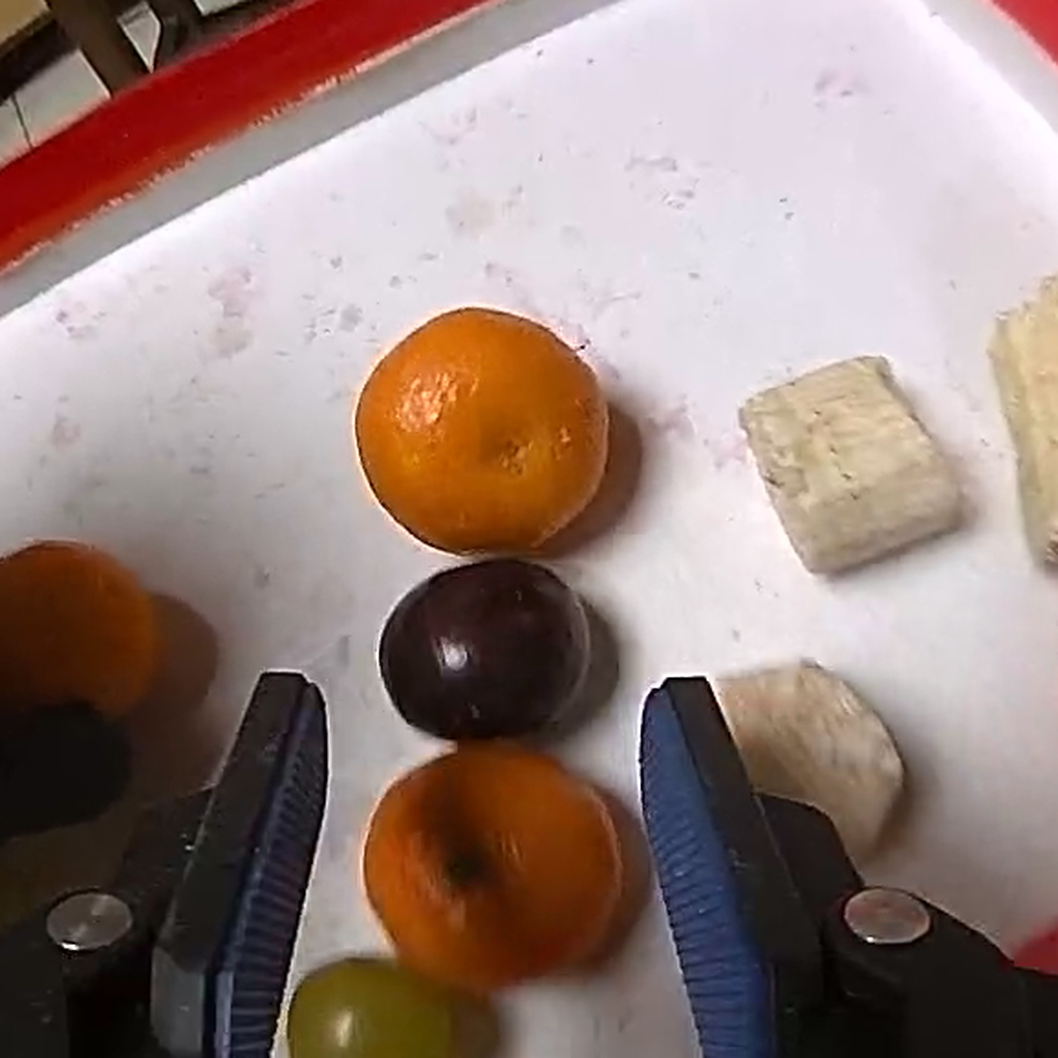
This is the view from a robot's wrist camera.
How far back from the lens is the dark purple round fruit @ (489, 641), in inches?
5.9 inches
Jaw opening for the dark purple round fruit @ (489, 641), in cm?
2.9 centimeters
